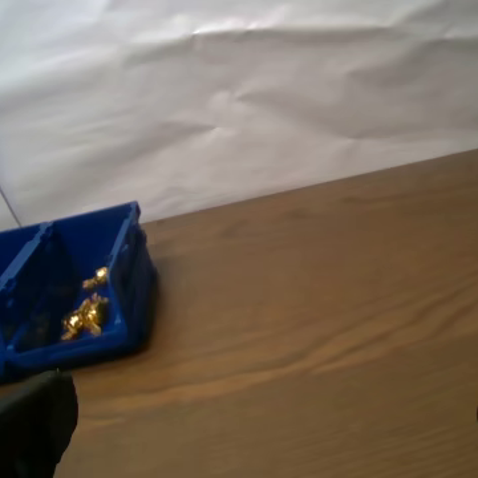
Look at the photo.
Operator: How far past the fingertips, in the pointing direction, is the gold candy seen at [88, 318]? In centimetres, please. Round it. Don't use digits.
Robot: Twenty-five centimetres
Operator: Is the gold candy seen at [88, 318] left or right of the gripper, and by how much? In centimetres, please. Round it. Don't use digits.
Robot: Left by nineteen centimetres
